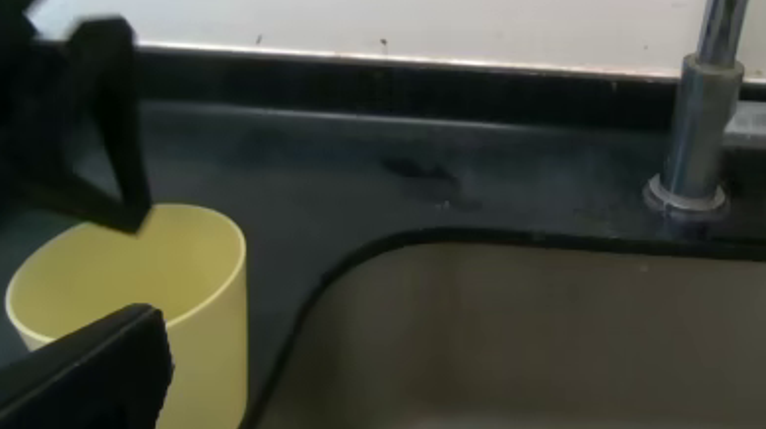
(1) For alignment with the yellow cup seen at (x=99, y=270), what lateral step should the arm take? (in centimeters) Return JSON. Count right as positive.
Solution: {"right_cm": -15.4}
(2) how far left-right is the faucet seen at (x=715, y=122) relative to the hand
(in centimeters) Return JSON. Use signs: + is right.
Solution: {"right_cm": 13.9}
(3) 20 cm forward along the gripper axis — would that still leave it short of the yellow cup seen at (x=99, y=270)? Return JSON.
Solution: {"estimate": false}
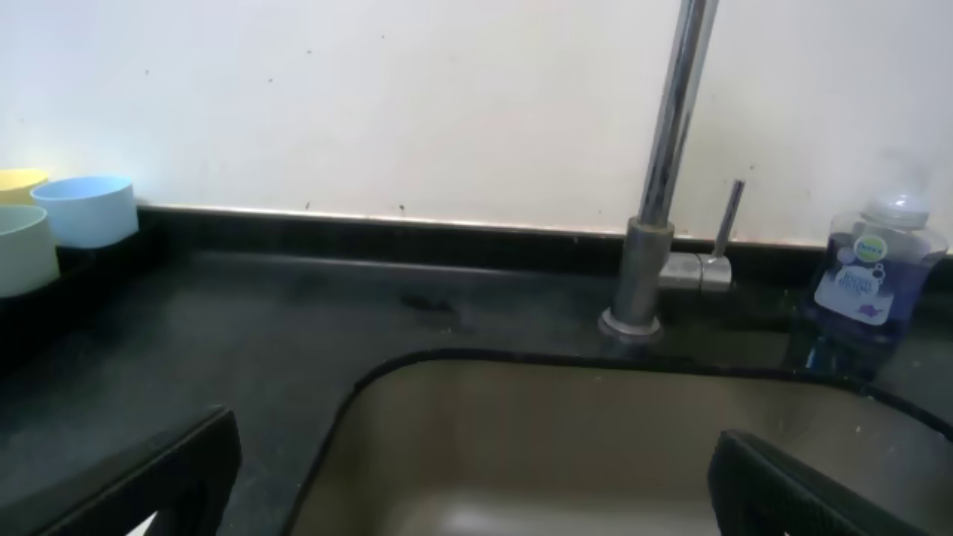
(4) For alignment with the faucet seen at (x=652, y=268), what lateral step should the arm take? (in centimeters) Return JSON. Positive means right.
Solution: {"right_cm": 13.9}
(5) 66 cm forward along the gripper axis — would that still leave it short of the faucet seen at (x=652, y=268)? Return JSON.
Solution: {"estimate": false}
